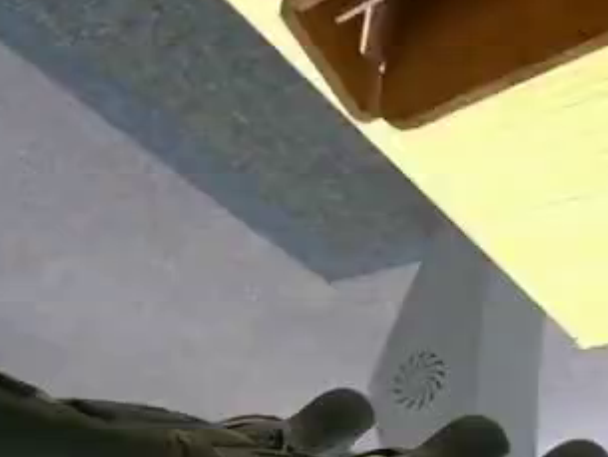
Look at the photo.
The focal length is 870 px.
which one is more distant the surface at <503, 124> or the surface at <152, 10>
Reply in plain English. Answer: Ranking the surface at <503, 124> and the surface at <152, 10> by depth, the farther comes out as the surface at <152, 10>.
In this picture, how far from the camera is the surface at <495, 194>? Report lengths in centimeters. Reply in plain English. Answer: From the lens, the surface at <495, 194> is about 46.1 centimetres away.
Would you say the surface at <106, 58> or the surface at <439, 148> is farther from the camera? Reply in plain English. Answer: Of the pair the surface at <106, 58> and the surface at <439, 148>, the one farther out is the surface at <106, 58>.
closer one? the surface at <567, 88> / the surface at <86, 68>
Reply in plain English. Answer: In the comparison between the surface at <567, 88> and the surface at <86, 68>, the closer to the camera is the surface at <567, 88>.
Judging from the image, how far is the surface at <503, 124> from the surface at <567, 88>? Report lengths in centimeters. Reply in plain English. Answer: A string stretched from the surface at <503, 124> to the surface at <567, 88> would measure 3.9 centimetres.
